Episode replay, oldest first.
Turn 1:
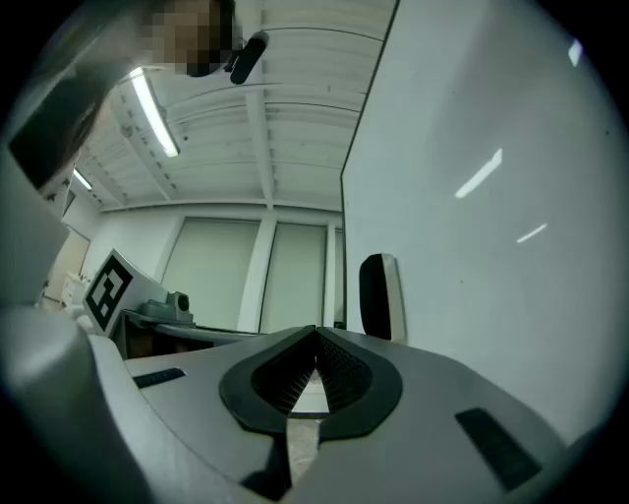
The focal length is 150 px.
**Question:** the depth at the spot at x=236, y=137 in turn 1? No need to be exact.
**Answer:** 1063mm

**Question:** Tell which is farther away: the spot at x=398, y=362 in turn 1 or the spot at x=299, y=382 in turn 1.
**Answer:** the spot at x=299, y=382 in turn 1

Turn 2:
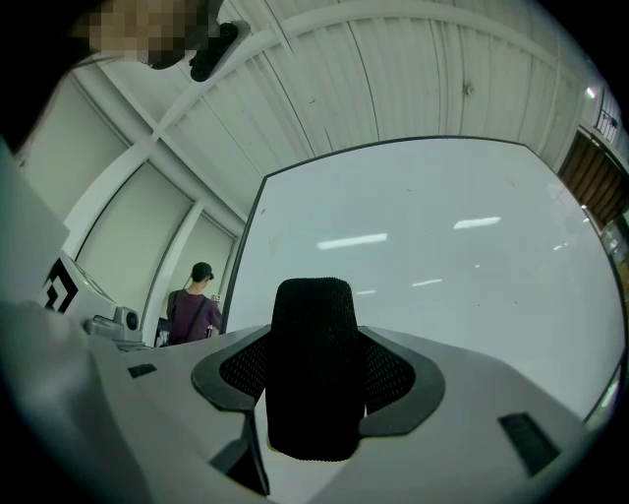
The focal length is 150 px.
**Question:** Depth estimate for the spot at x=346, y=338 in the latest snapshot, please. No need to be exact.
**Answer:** 90mm

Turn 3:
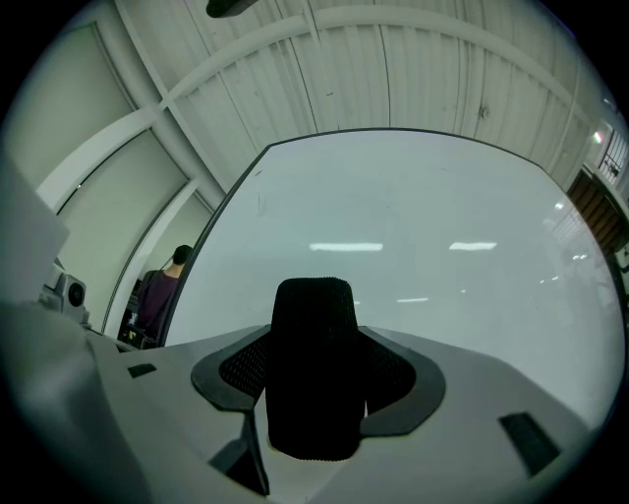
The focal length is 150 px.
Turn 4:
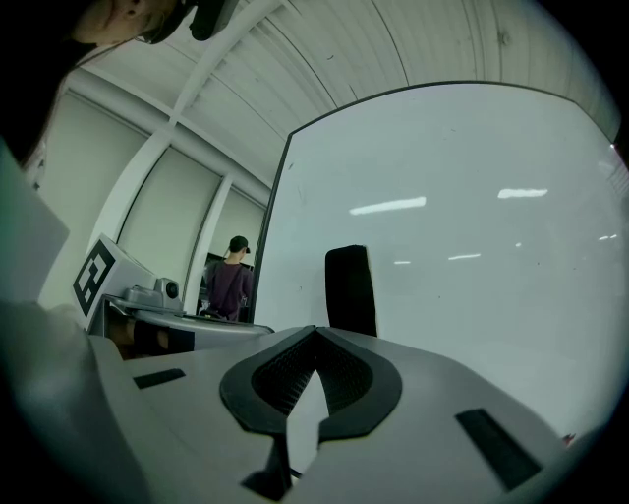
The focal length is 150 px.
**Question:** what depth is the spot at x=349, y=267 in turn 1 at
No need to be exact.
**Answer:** 390mm

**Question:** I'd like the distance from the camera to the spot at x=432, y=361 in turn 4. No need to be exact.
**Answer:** 49mm

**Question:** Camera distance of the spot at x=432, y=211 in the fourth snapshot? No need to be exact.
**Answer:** 156mm

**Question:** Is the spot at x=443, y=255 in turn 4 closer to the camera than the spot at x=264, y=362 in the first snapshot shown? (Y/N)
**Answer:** N

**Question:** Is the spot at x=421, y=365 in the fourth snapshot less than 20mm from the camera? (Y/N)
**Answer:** N

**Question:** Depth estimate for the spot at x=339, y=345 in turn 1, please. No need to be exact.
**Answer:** 76mm

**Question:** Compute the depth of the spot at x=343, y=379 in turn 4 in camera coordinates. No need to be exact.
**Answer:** 70mm

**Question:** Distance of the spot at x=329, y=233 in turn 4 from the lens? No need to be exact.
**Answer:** 227mm

